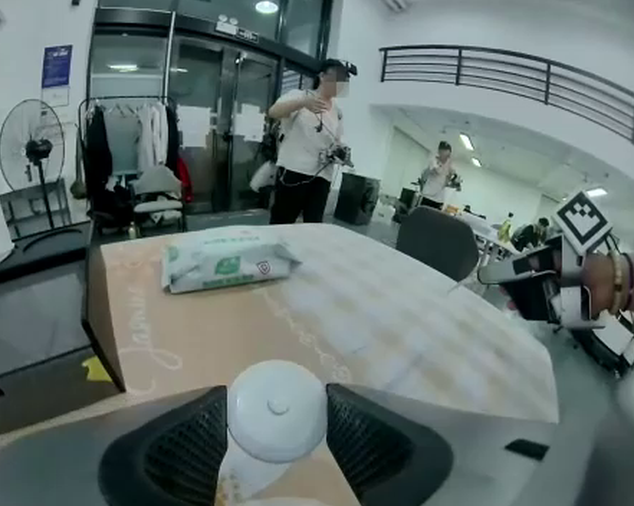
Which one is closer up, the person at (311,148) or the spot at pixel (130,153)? the person at (311,148)
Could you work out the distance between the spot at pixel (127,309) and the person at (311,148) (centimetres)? 151.1 centimetres
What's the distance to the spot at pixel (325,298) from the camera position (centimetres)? 30.9 centimetres
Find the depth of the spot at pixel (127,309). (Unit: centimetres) 18.8 centimetres
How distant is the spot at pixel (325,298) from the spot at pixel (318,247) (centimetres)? 18.9 centimetres
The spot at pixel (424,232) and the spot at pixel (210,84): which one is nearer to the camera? the spot at pixel (424,232)
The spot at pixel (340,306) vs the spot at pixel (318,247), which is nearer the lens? the spot at pixel (340,306)
